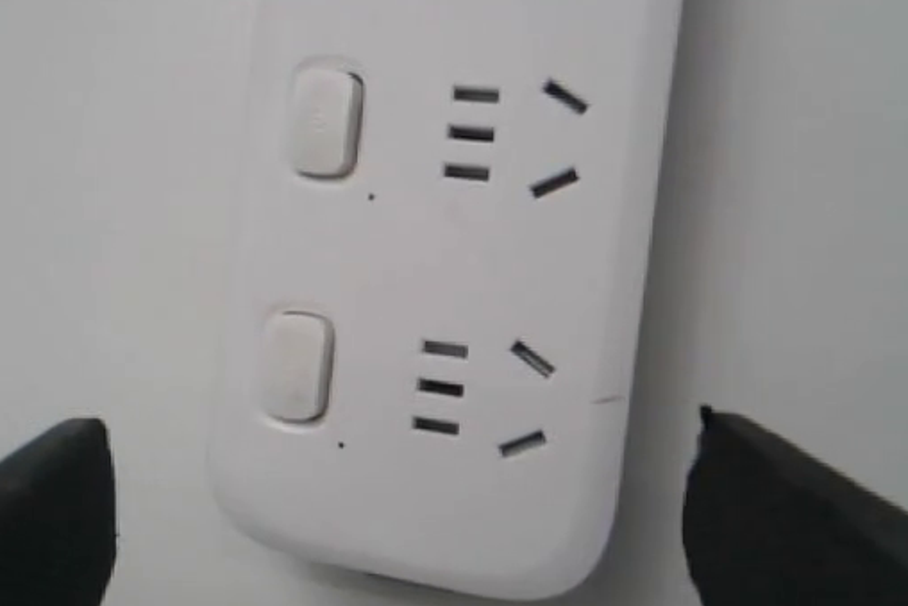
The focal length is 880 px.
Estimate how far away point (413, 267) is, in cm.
14.0
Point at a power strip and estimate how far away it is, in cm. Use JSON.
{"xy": [465, 50], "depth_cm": 14.0}
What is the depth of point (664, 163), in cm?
16.1
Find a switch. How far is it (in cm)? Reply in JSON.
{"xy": [299, 338], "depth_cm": 14.3}
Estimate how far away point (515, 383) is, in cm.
13.5
